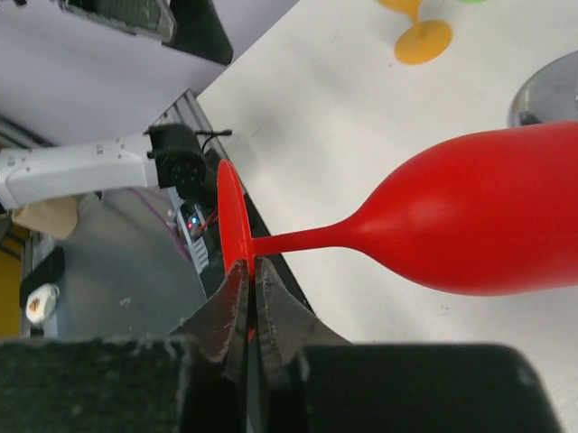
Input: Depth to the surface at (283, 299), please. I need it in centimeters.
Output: That's 10.1 cm.
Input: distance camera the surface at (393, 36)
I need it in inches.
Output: That's 23.0 in.
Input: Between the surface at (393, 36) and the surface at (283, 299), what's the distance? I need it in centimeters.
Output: approx 58.0 cm
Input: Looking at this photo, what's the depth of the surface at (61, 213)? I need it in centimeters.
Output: Roughly 80.4 cm from the viewpoint.
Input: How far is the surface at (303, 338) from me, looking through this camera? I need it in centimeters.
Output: Roughly 7.7 cm from the viewpoint.
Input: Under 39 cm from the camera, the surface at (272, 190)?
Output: No.
